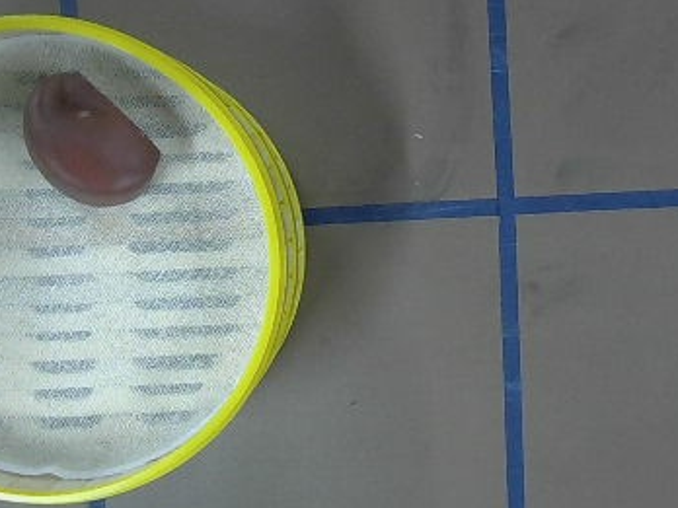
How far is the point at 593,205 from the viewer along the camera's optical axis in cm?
50.4

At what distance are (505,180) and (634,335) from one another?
0.12 m

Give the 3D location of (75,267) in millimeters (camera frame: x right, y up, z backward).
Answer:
(-126, -6, -437)

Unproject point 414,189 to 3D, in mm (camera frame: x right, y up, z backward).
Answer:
(43, 37, -509)

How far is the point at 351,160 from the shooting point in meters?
0.51

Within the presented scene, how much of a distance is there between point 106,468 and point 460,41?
29.2 centimetres

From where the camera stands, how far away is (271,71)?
19.99 inches

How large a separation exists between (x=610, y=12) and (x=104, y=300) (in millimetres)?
313

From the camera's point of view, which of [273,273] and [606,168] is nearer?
[273,273]

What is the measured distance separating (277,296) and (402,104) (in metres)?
0.16

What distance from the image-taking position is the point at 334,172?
0.51 m

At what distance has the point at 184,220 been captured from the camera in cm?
43.1

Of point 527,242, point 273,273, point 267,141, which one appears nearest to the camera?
point 273,273

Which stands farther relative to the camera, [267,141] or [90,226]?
[267,141]

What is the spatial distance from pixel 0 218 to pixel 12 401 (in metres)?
0.09

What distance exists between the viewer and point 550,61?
1.634 ft

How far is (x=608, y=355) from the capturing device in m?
0.51

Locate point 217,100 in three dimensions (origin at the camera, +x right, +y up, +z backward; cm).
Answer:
(-5.4, 6.8, -39.7)

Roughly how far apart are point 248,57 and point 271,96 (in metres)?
0.03

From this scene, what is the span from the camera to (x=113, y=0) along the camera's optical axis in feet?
1.67

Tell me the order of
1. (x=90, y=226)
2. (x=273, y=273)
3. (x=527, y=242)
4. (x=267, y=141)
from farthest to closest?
(x=527, y=242), (x=267, y=141), (x=90, y=226), (x=273, y=273)

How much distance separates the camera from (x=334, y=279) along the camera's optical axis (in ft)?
1.69
